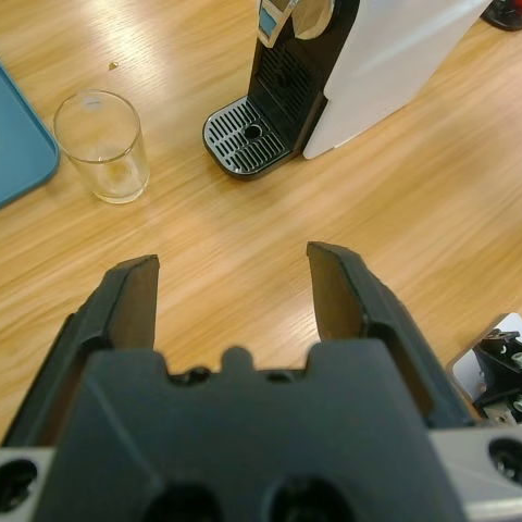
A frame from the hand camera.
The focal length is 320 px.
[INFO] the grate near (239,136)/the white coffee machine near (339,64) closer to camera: white coffee machine
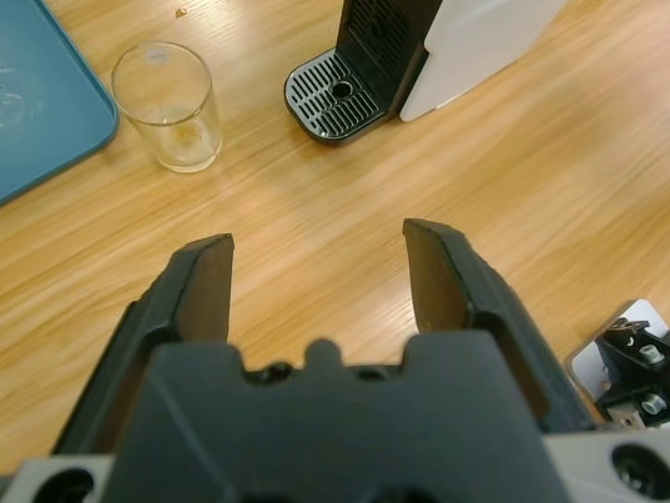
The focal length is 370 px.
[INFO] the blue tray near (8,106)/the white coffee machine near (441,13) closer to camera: white coffee machine
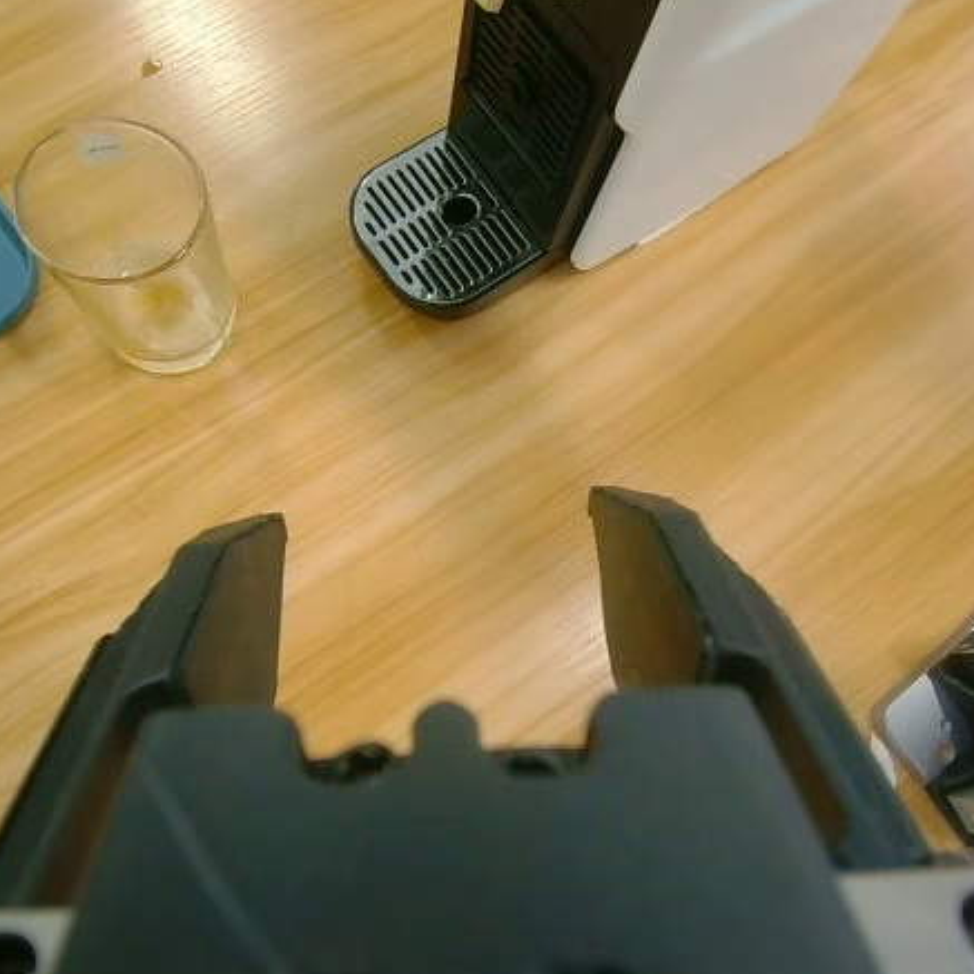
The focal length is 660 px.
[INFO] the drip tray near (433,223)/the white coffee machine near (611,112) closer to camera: white coffee machine
